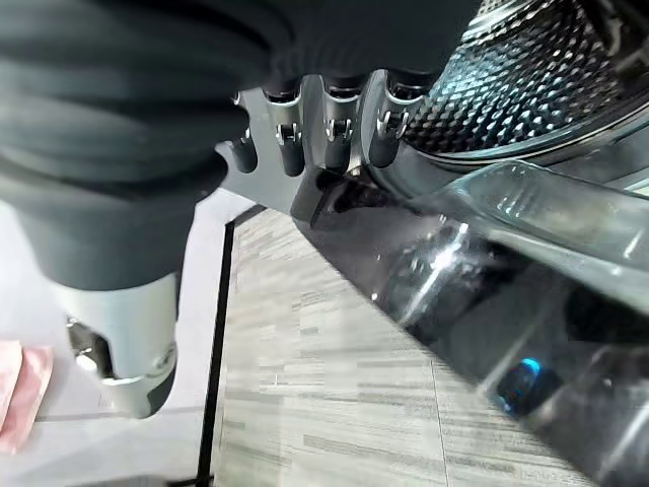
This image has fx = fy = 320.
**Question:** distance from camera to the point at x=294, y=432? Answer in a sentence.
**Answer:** Measured from the camera, the point at x=294, y=432 is 0.864 metres away.

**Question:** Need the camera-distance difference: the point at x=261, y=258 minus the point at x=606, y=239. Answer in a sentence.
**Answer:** The point at x=261, y=258 is more remote from the camera than the point at x=606, y=239 by 1.115 metres.

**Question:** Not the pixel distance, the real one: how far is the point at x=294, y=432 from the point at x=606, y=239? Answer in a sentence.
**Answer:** The real-world distance between the point at x=294, y=432 and the point at x=606, y=239 is approximately 0.911 metres.

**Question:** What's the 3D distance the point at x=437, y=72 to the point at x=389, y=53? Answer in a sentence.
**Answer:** As the crow flies, the point at x=437, y=72 to the point at x=389, y=53 is 0.023 metres.

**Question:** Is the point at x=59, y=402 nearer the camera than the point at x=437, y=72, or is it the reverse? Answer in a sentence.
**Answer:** Of the point at x=59, y=402 and the point at x=437, y=72, the one in front from the camera's view is the point at x=437, y=72.

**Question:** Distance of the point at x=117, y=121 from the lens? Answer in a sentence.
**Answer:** From the viewpoint of this photo, the point at x=117, y=121 is 0.053 metres away.

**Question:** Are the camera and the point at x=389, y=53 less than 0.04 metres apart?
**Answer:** no

